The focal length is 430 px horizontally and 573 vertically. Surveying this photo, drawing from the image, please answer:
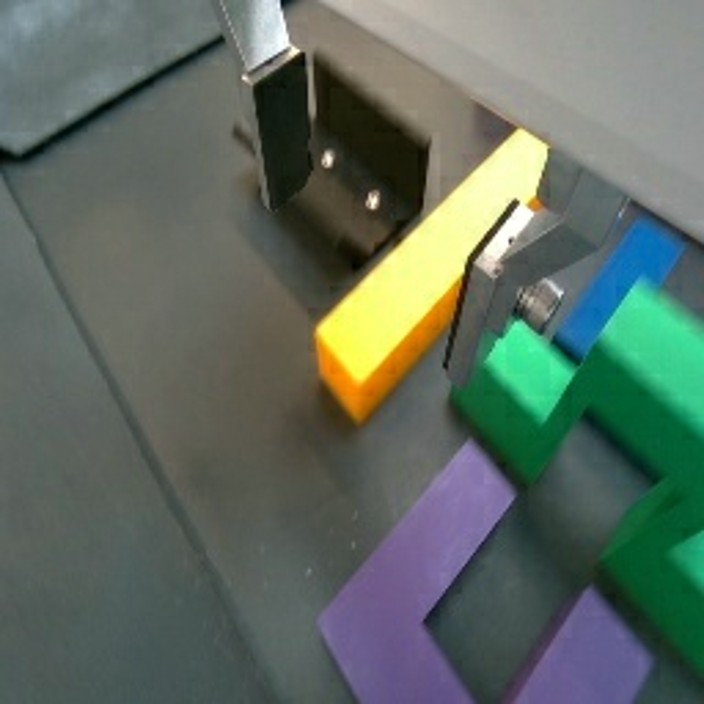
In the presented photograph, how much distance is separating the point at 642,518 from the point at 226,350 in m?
0.239

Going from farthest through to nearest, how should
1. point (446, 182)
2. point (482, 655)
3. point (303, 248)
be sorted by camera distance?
point (446, 182) → point (303, 248) → point (482, 655)

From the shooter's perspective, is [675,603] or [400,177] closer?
[675,603]

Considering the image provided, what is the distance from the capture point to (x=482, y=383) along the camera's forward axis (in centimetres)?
23.0

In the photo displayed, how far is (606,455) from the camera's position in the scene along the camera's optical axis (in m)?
0.244

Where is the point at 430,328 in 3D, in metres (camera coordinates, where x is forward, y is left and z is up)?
(0.262, -0.053, 0.010)

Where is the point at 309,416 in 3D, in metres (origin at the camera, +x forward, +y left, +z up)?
(0.261, 0.021, -0.030)

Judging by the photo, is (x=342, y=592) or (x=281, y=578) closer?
(x=342, y=592)

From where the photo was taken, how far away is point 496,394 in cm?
22.6

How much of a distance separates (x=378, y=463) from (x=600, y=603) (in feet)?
0.382

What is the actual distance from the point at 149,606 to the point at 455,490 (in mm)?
148

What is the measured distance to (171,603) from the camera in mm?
200

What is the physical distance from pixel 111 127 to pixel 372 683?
15.79 inches

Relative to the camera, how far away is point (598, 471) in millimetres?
240

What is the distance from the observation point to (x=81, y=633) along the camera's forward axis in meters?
0.172

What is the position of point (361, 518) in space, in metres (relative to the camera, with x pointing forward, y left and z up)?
(0.234, -0.010, -0.069)

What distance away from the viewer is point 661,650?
0.667 ft

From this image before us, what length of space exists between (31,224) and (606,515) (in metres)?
0.430

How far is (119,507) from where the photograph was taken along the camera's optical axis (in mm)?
216

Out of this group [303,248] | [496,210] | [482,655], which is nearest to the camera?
[482,655]

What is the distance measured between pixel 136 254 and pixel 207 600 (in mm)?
207

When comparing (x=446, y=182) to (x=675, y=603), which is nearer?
(x=675, y=603)

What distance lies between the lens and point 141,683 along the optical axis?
0.173 m
